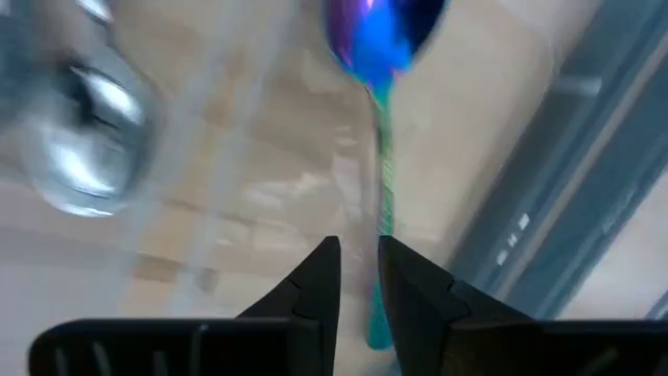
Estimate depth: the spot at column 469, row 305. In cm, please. Approximately 6.3 cm
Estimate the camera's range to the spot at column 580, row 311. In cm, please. Approximately 23.2 cm
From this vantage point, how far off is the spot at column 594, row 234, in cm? Approximately 18.3 cm
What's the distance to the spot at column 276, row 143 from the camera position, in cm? Approximately 13.3 cm
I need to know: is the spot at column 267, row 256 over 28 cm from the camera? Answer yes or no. No
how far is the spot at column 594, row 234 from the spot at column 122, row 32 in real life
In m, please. Approximately 0.235 m
